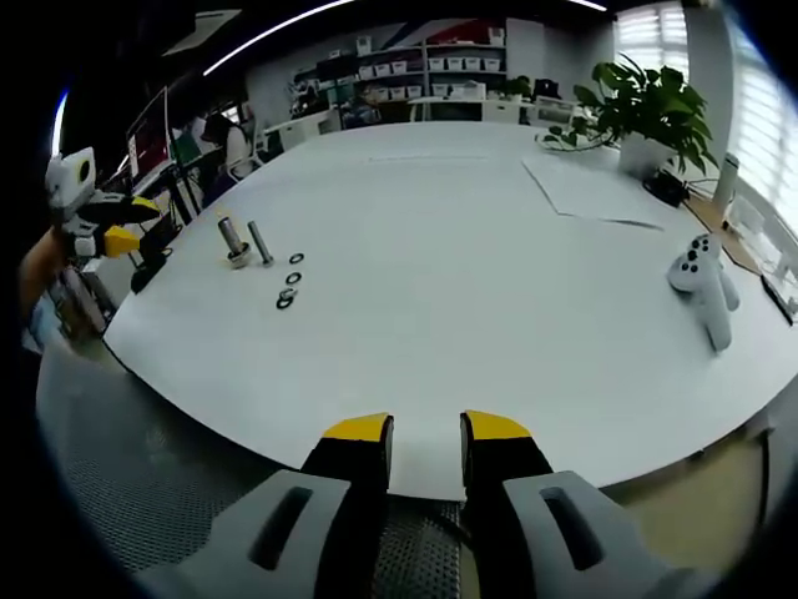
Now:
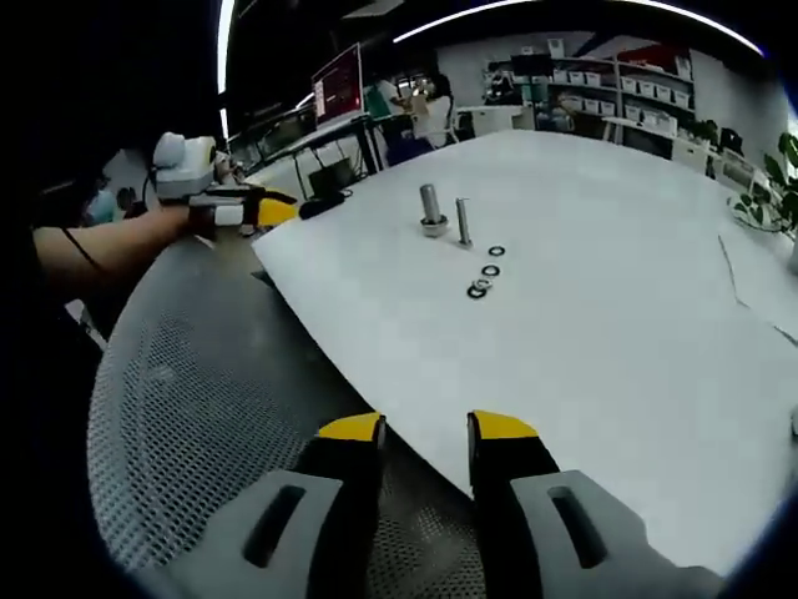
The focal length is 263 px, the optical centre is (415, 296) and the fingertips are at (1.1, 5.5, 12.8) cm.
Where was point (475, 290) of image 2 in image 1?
[282, 301]
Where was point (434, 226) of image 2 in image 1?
[239, 256]
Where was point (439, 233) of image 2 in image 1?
[245, 262]
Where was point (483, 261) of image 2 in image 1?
[285, 272]
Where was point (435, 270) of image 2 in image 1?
[246, 296]
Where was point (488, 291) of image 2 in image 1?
[294, 297]
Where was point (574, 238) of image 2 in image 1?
[370, 220]
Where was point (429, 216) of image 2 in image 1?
[233, 248]
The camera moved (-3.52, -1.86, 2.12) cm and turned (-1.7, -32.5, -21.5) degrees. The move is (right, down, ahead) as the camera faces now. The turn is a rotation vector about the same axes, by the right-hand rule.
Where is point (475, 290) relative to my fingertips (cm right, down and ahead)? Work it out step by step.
In image 1: (282, 301)
Lens distortion: too large to triangulate
Estimated depth ≈ 24.4 cm
Right of the camera = (x - centre x) × depth / focal length = (475 - 415) × 24.4 / 263 = 5.6 cm
Down from the camera = (y - centre y) × depth / focal length = (290 - 296) × 24.4 / 263 = -0.6 cm
Offset = (right, down, depth) - fingertips = (5.6, -0.6, 24.4) - (1.1, 5.5, 12.8) = (4.5, -6.1, 11.6) cm
Is that point where the fingertips would close? no
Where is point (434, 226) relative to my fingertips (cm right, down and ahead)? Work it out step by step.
In image 1: (239, 256)
Lens distortion: too large to triangulate
Estimated depth ≈ 32.4 cm
Right of the camera ≈ 2.4 cm
Down from the camera ≈ -8.9 cm
Offset = (right, down, depth) - fingertips = (2.4, -8.9, 32.4) - (1.1, 5.5, 12.8) = (1.3, -14.4, 19.6) cm
Is that point where the fingertips would close? no
